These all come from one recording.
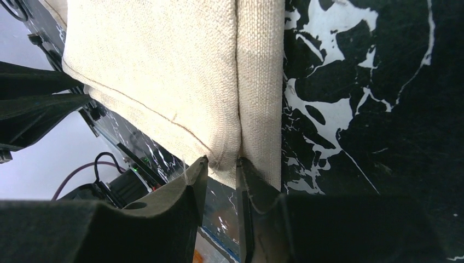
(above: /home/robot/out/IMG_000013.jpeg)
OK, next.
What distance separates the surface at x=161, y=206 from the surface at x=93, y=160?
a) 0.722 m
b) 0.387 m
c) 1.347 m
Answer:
a)
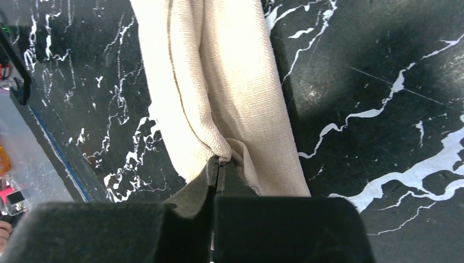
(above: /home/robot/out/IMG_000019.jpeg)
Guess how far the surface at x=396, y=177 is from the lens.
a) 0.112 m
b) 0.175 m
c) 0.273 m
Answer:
a)
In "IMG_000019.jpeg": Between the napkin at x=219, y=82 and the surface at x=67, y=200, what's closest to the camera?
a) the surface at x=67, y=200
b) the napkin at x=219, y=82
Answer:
b)
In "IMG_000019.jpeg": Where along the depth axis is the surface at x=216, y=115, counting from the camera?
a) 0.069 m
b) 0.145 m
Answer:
b)
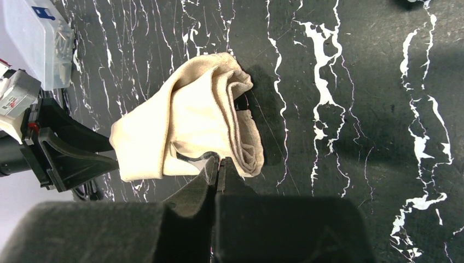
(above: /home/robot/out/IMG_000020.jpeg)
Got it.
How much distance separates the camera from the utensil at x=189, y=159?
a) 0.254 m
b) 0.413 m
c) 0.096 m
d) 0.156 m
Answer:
a)
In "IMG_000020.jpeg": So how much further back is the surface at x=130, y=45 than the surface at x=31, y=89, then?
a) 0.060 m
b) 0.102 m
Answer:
a)
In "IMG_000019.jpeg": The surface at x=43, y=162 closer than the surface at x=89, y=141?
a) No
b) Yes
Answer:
a)
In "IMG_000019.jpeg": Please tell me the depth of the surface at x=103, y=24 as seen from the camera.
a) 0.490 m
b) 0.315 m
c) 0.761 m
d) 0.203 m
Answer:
d)
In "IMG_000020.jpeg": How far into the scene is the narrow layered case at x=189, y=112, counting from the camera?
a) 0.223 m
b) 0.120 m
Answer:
a)
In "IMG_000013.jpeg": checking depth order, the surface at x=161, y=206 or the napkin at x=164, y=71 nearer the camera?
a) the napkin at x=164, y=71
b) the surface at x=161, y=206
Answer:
b)
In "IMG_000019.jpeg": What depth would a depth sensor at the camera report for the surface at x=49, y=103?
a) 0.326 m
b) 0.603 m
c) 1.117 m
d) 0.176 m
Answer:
a)
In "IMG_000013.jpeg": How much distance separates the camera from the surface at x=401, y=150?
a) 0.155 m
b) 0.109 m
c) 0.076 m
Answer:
c)
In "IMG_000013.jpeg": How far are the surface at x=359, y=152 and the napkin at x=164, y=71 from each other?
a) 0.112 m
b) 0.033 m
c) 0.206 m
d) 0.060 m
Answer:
a)
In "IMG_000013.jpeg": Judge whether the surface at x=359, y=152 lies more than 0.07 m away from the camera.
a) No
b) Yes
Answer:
b)
